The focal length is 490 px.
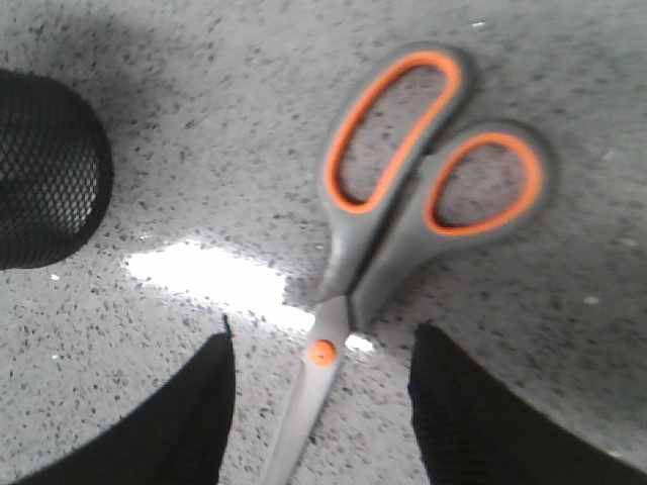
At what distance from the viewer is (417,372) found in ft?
0.367

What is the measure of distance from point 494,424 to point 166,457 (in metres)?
0.047

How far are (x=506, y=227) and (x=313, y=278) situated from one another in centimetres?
7.4

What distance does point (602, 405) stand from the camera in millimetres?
180

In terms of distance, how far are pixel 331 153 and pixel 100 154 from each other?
0.096 m

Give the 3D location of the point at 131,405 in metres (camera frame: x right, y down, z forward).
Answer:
(-0.082, 0.073, 0.209)

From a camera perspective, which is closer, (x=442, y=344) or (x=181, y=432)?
(x=181, y=432)

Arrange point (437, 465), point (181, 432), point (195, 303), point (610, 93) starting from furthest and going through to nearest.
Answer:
1. point (195, 303)
2. point (610, 93)
3. point (437, 465)
4. point (181, 432)

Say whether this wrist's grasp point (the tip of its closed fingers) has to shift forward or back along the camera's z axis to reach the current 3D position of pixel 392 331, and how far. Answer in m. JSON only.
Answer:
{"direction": "forward", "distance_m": 0.074}

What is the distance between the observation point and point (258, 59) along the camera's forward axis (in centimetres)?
19.6

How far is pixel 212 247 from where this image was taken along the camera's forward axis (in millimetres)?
201

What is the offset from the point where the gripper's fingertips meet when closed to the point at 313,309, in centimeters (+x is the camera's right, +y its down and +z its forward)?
(-0.6, -0.1, 7.7)

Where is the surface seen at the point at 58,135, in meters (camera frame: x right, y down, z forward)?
(-0.102, -0.036, 0.189)

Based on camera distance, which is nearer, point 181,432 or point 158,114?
point 181,432

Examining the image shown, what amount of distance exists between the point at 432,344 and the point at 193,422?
49 millimetres

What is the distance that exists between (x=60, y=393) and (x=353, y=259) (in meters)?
0.141

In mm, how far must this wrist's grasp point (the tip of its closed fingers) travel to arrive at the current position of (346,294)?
70

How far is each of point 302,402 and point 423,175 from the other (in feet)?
0.324

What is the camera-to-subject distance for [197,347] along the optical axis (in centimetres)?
20.4

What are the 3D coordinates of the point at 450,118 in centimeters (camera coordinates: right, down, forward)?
(4.4, -4.0, 17.6)

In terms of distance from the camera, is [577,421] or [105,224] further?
[105,224]

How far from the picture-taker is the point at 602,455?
0.067 m

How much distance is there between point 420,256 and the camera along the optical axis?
7.03 inches

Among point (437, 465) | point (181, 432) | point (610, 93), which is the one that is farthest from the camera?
point (610, 93)

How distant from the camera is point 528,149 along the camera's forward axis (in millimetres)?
171

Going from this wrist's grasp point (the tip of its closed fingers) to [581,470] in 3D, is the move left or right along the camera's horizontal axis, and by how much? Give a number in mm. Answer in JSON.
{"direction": "right", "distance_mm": 31}

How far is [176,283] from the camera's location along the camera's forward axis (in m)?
0.204
